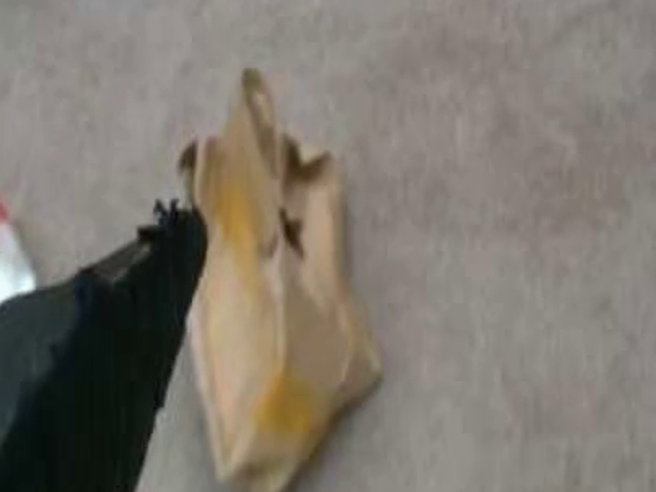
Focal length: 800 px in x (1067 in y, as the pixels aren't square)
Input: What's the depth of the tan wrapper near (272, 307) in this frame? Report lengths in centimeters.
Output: 36.4 centimeters
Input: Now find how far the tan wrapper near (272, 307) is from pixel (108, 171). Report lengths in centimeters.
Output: 22.7 centimeters
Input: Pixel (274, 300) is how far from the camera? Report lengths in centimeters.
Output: 36.3 centimeters
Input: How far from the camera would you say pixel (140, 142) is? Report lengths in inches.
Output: 22.3 inches
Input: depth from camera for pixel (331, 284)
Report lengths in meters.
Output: 0.421 meters
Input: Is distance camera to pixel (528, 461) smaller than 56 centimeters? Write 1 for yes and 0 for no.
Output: 1
